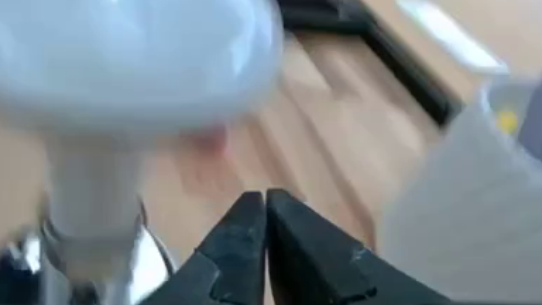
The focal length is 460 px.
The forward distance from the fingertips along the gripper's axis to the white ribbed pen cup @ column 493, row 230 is 8.8 centimeters.
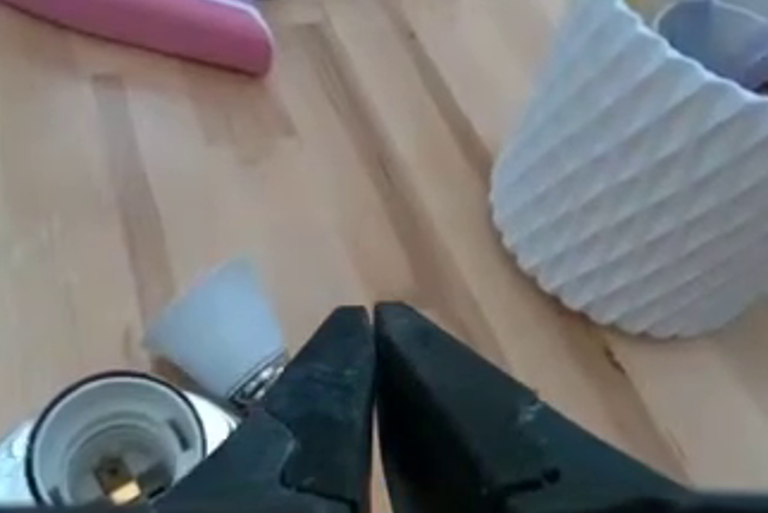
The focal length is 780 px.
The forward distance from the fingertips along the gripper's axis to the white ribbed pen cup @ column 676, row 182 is 13.5 centimeters.
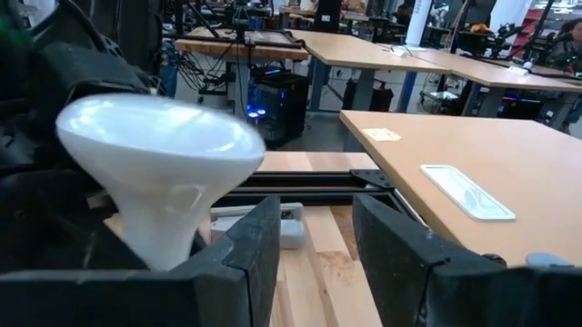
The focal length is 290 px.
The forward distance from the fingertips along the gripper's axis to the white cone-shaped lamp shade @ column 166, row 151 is 0.8 centimeters.
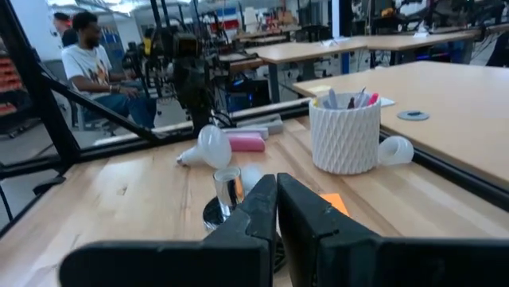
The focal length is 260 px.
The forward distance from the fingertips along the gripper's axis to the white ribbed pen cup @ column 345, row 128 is 30.2 centimeters.
